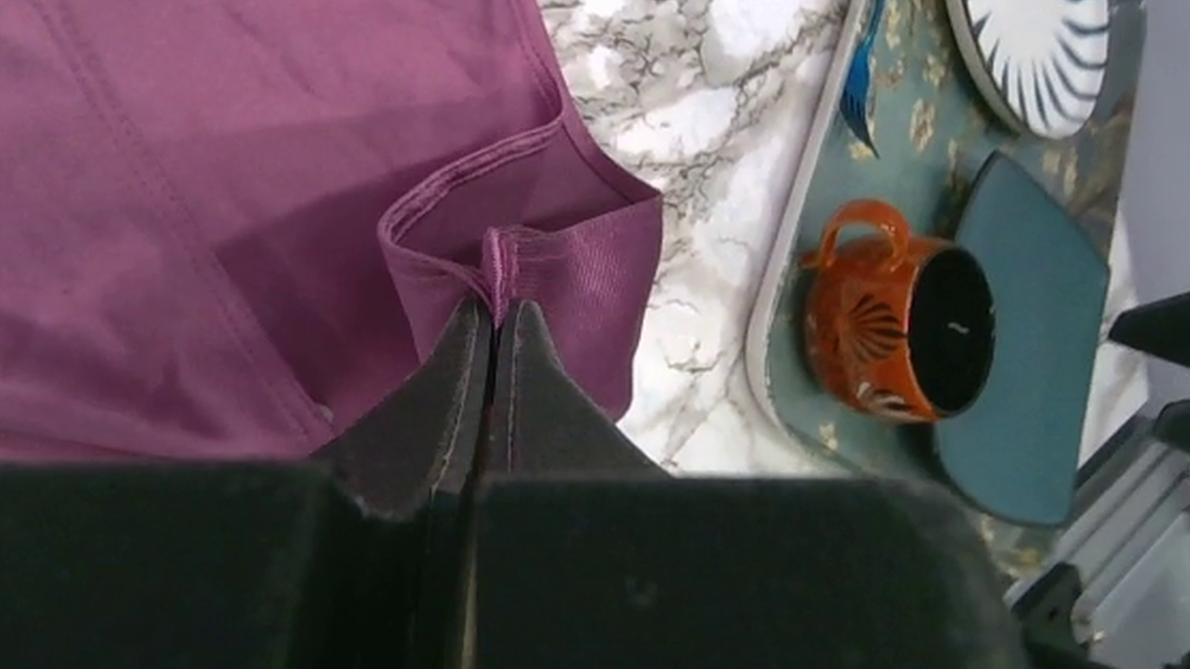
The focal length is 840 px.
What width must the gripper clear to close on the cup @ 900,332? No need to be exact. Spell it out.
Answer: Nine centimetres.
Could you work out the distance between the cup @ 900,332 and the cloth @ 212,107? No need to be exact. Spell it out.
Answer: Twenty-six centimetres.
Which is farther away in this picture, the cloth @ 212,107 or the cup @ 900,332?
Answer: The cup.
